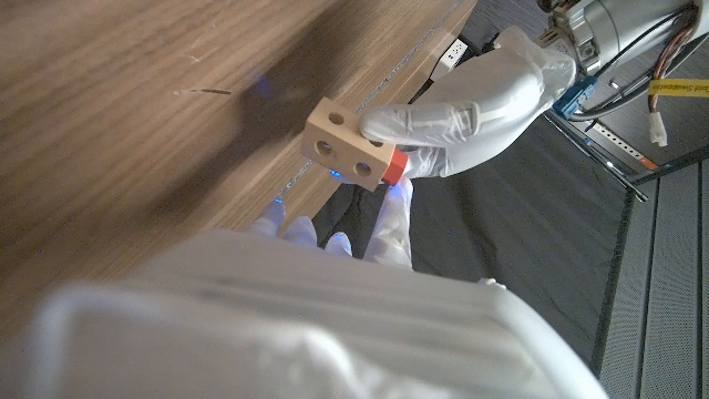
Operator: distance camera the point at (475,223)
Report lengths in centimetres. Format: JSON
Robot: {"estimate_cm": 70.0}
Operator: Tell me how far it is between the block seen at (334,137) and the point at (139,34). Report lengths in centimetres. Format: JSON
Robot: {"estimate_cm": 9.9}
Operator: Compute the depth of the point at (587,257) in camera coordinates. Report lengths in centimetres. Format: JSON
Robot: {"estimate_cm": 74.6}
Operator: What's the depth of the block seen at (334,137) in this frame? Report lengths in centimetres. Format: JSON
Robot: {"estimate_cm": 16.1}
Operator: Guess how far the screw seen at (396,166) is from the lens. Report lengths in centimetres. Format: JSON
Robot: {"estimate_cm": 17.5}
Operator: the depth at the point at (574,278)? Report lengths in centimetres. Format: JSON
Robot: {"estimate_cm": 71.4}
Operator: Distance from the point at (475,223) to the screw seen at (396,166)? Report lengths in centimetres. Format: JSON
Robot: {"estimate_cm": 61.1}
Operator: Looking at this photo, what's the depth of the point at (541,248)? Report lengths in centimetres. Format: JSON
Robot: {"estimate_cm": 72.0}
